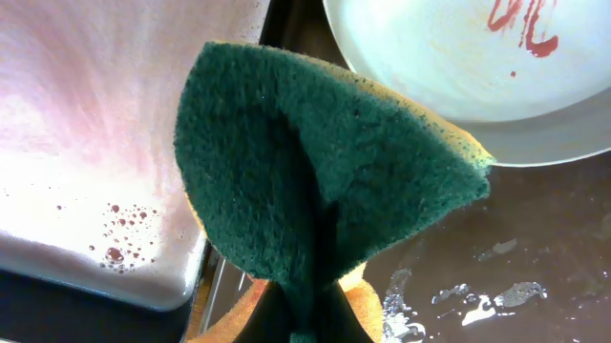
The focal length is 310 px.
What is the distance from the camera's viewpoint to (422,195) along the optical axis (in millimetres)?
68

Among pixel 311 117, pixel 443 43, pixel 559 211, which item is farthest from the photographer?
pixel 559 211

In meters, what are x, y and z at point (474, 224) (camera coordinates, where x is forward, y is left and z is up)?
(0.164, -0.089, -0.028)

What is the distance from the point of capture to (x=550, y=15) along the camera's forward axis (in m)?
0.134

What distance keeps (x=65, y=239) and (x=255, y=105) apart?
154 mm

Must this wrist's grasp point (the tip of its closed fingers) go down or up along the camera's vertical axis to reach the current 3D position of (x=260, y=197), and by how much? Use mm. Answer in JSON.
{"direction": "up", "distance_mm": 28}

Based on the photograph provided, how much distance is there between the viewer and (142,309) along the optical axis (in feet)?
0.554

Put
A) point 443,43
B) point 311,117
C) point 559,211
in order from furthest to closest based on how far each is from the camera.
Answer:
point 559,211, point 443,43, point 311,117

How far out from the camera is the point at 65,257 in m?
0.163

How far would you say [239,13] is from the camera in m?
0.137

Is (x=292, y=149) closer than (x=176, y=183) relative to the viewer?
Yes

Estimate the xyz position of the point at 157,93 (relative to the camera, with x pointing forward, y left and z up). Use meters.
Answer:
(0.146, 0.071, 0.037)

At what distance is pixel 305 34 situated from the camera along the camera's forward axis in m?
0.144

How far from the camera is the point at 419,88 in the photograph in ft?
0.476

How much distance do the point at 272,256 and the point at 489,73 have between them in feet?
0.433

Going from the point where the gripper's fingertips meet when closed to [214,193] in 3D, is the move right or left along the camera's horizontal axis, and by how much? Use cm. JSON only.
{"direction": "left", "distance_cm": 2.1}

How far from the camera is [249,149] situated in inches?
2.84

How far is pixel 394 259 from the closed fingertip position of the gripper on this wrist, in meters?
0.089

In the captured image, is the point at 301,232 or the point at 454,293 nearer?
the point at 301,232

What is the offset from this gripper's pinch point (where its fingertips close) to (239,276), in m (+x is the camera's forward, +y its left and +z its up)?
(0.070, 0.035, -0.022)

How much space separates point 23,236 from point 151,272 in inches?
2.67

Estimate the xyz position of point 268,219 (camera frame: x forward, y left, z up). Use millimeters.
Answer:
(74, 9, -11)

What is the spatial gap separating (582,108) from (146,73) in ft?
0.674

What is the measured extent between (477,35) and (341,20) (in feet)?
0.204

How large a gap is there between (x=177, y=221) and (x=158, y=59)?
79mm

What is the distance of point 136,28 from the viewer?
0.140 meters

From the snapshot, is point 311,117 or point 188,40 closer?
point 311,117
